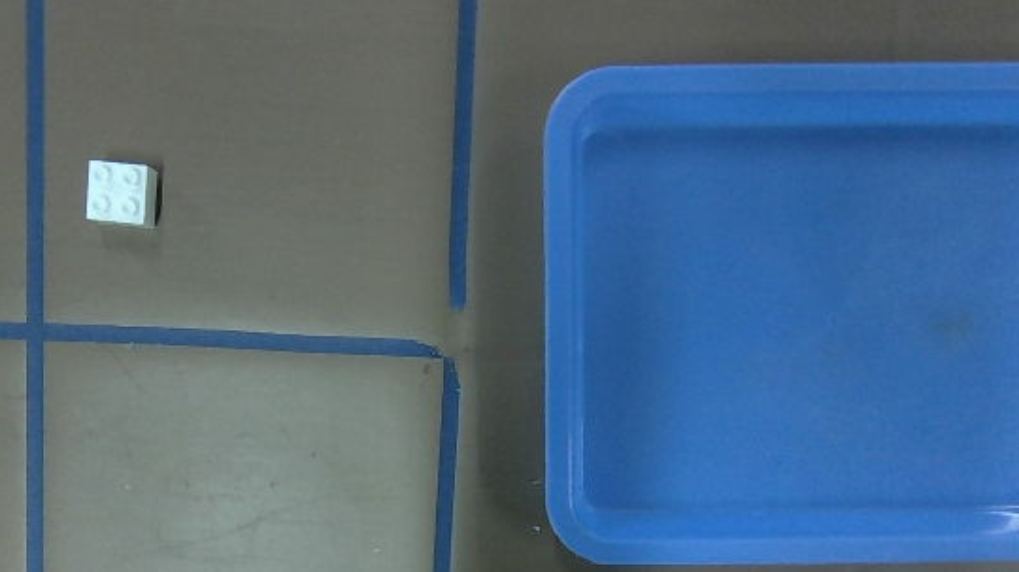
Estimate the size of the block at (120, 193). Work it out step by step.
Real size ≈ 3.6 cm
Opposite edges: (87, 190), (154, 197)
Size in the image = √((154 - 87)² + (197 - 190)²) = 67 px
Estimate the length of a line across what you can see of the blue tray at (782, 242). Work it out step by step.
Real size ≈ 25.4 cm
Opposite edges: (782, 67), (782, 561)
Size in the image = 561 - 67 = 494 px
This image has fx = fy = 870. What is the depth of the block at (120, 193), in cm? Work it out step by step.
Distance = focal length · real size / size in the image = 870 · 3.6 / 67 = 46.7 cm
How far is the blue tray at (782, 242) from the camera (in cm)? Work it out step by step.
Distance = focal length · real size / size in the image = 870 · 25.4 / 494 = 44.7 cm
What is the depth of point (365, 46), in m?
0.459
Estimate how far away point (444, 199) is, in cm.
46.9
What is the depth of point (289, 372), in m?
0.483
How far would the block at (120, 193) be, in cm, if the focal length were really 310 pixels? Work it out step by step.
Distance = focal length · real size / size in the image = 310 · 3.6 / 67 = 16.7 cm
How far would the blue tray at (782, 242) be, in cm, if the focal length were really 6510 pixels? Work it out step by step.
Distance = focal length · real size / size in the image = 6510 · 25.4 / 494 = 334.7 cm
